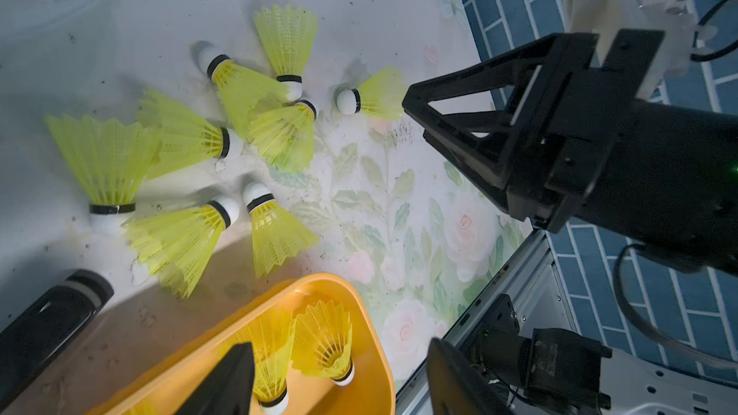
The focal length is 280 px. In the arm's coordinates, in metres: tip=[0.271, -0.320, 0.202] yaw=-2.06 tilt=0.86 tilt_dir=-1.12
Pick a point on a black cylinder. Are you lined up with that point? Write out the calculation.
Black cylinder: at (25, 336)
Going straight down, the gripper lands at: (219, 284)
Error right in the picture ≈ -0.108 m
Error up in the picture ≈ -0.014 m
Picture right, in the arm's axes = (cos(yaw), sin(yaw)) = (cos(-2.06), sin(-2.06)) = (-0.470, -0.883)
Picture up, in the arm's axes = (-sin(yaw), cos(yaw)) = (0.883, -0.470)
Move = error right * picture right + error up * picture up = -0.108 * (-0.470, -0.883) + (-0.014) * (0.883, -0.470) = (0.038, 0.102) m
Target = tip + move = (0.271, -0.320) + (0.038, 0.102) = (0.309, -0.218) m
Length of the move = sqrt(0.038^2 + 0.102^2) = 0.109 m
Lined up (within 0.02 m)? 0.109 >= 0.02, so no
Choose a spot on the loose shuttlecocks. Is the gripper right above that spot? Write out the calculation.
Loose shuttlecocks: at (251, 92)
Going straight down, the gripper lands at: (219, 284)
Error right in the picture ≈ 0.008 m
Error up in the picture ≈ 0.157 m
Picture right, in the arm's axes = (cos(yaw), sin(yaw)) = (cos(-2.06), sin(-2.06)) = (-0.470, -0.883)
Picture up, in the arm's axes = (-sin(yaw), cos(yaw)) = (0.883, -0.470)
Move = error right * picture right + error up * picture up = 0.008 * (-0.470, -0.883) + 0.157 * (0.883, -0.470) = (0.135, -0.081) m
Target = tip + move = (0.271, -0.320) + (0.135, -0.081) = (0.406, -0.401) m
Length of the move = sqrt(0.135^2 + (-0.081)^2) = 0.157 m
Lined up (within 0.02 m)? 0.157 >= 0.02, so no
